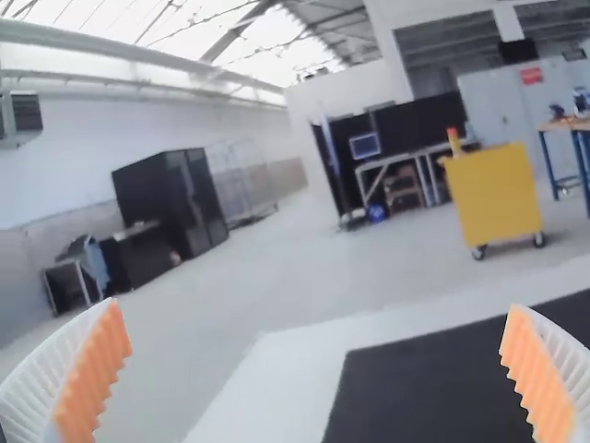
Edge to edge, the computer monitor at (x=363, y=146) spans 394 mm.
